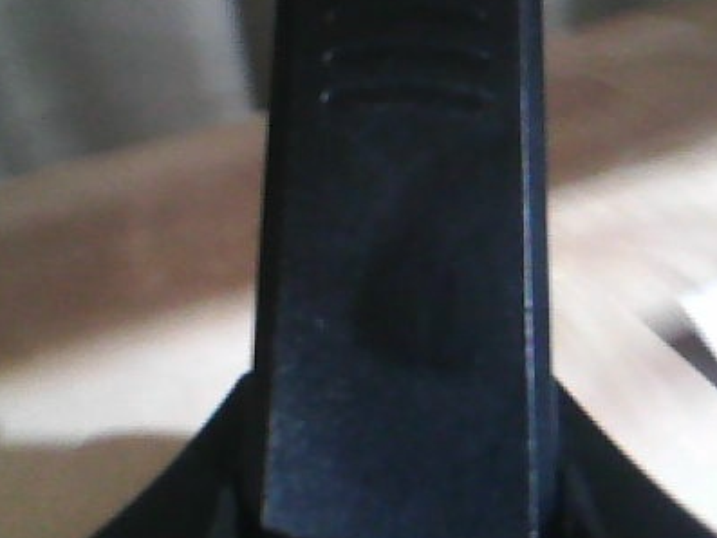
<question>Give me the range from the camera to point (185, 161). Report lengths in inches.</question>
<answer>14.7 in.</answer>
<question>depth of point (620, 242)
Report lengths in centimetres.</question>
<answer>31.3 cm.</answer>
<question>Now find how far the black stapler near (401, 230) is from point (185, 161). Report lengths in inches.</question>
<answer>11.7 in.</answer>
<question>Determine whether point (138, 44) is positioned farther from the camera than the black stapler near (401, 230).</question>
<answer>Yes.</answer>
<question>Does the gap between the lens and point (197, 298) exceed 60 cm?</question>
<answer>No.</answer>
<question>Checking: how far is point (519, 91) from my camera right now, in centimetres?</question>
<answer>9.3 cm.</answer>
